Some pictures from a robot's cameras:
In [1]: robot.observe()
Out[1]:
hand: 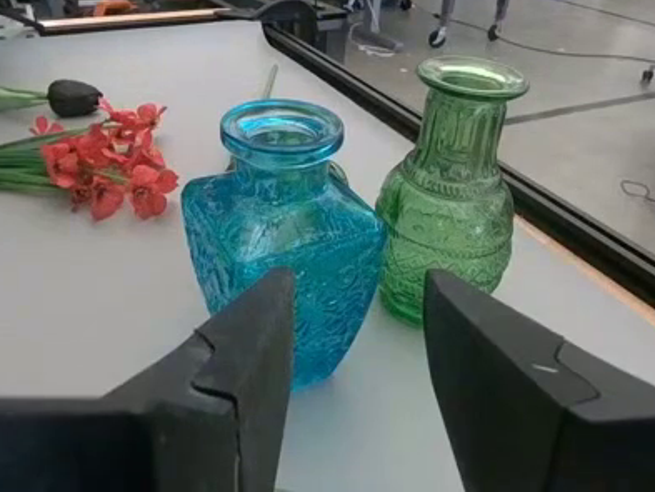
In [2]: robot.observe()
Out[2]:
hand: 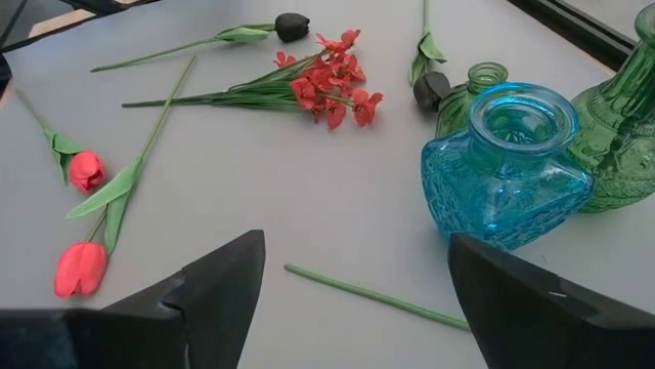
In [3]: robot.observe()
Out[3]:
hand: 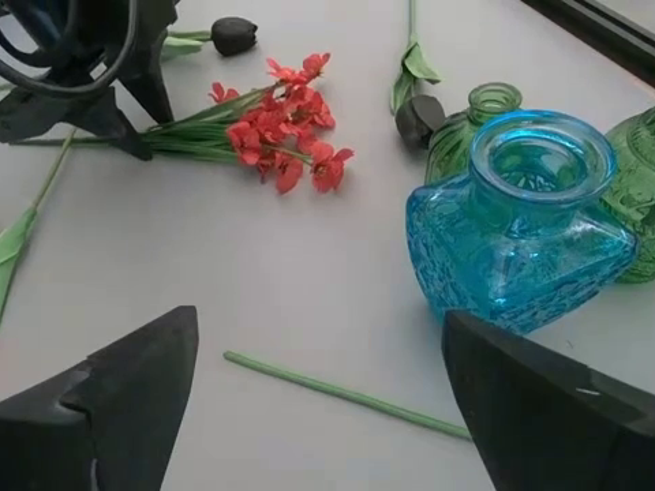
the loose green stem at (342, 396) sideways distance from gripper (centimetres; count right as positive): +2
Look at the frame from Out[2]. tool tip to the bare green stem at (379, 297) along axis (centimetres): 10
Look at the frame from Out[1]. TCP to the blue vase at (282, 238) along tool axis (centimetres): 8
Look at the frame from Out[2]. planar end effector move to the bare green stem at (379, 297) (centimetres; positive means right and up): [+3, -11]
